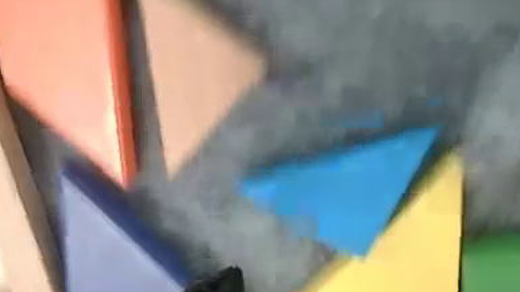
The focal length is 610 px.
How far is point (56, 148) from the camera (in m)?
0.15
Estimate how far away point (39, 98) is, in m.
0.13
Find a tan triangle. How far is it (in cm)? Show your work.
Pixel: (188, 58)
Endpoints: (149, 64), (256, 47)
Apparent span = sqrt((256 - 149)^2 + (64 - 47)^2) = 108 px
True span ≈ 2.3 cm
Depth = focal length * true span / apparent span = 610 * 2.3 / 108 = 13.0 cm
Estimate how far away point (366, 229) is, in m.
0.14
